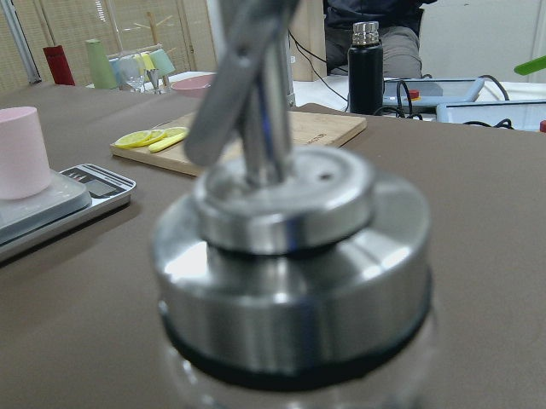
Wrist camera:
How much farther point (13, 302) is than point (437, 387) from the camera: 11 centimeters.
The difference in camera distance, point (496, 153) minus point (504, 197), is 9 centimeters.
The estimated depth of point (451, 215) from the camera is 36 centimeters.
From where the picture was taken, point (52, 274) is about 35 centimeters away.
